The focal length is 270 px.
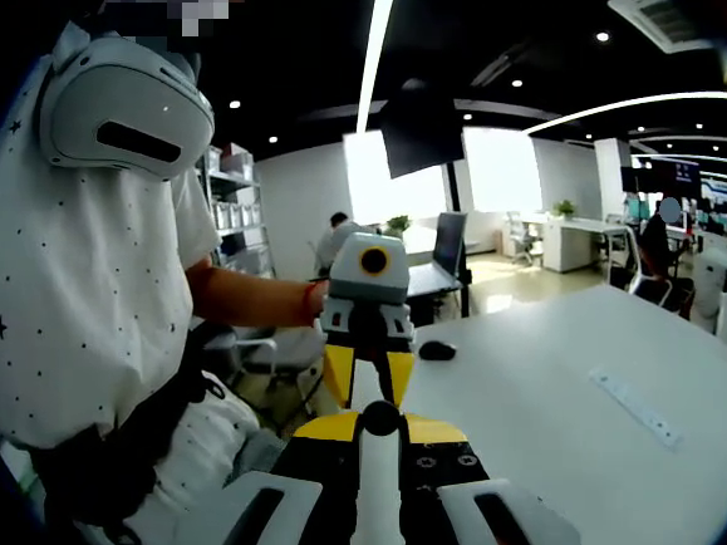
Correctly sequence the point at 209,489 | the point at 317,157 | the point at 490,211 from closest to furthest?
the point at 209,489 → the point at 317,157 → the point at 490,211

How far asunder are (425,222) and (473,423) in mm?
4091

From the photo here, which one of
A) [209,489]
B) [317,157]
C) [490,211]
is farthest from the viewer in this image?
[490,211]

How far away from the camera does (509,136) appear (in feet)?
13.620

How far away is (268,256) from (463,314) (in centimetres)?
283.8

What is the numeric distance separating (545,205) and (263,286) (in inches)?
222.49

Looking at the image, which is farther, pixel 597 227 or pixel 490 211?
pixel 490 211

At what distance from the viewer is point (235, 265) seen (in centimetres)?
254.3

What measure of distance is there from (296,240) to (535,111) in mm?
4658

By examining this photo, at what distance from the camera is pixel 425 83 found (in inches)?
31.32

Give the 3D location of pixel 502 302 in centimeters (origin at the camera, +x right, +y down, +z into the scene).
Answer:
(159.2, 32.3, 274.3)

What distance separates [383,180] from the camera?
13.607 feet

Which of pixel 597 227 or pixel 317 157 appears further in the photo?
pixel 317 157

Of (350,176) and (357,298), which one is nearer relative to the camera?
(357,298)

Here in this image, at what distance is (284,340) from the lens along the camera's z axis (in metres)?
1.640

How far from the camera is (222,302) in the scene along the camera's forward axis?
36.7cm

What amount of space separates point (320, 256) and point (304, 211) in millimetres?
1100

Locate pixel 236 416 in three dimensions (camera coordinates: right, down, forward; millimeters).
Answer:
(-161, 176, 270)

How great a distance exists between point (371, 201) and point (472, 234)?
1949 millimetres

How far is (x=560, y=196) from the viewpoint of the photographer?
167.82 inches

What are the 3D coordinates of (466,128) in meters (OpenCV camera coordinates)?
(1.855, -2.688, 4.147)

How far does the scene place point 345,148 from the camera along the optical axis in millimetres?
4017

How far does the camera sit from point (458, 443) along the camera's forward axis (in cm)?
7.2
